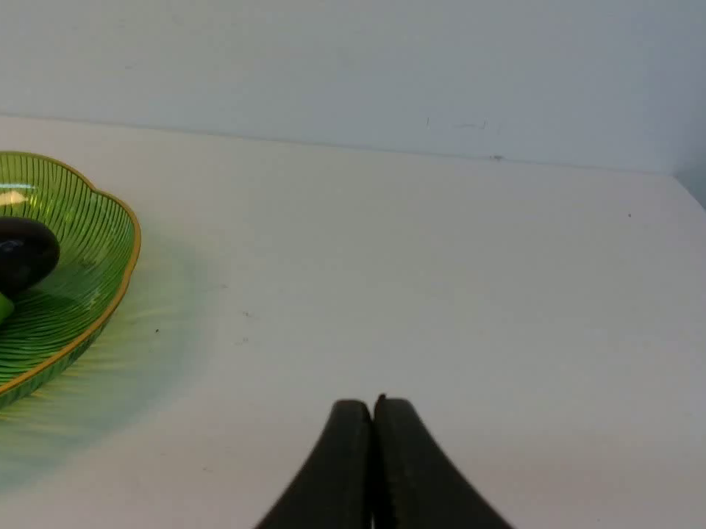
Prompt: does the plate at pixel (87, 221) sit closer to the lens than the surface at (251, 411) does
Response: Nope.

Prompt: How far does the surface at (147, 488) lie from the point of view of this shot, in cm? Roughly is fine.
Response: 27 cm.

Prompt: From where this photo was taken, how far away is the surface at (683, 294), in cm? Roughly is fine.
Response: 45 cm.

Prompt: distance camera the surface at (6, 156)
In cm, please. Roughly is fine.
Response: 43 cm.

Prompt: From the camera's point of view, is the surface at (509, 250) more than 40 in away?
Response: Nope.

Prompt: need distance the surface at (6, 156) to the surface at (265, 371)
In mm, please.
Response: 231 mm.

